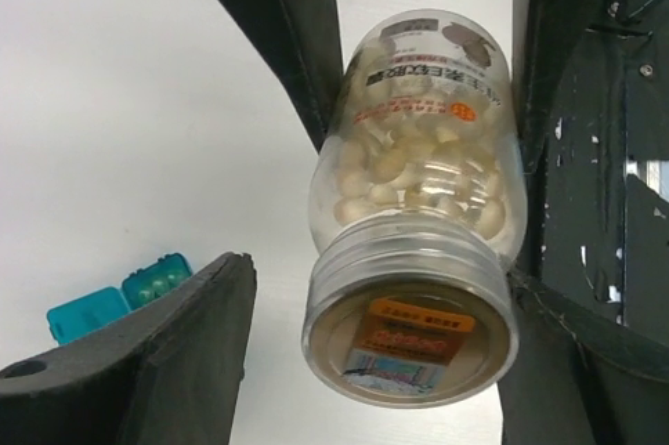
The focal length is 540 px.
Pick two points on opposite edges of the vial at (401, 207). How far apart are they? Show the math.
Actual size ≈ 4.8 cm
Endpoints: (310, 202), (526, 214)
Size in the image = √((526 - 310)² + (214 - 202)²) = 216 px
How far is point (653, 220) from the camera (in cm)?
39.0
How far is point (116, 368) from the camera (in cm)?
7.2
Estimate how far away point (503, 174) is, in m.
0.11
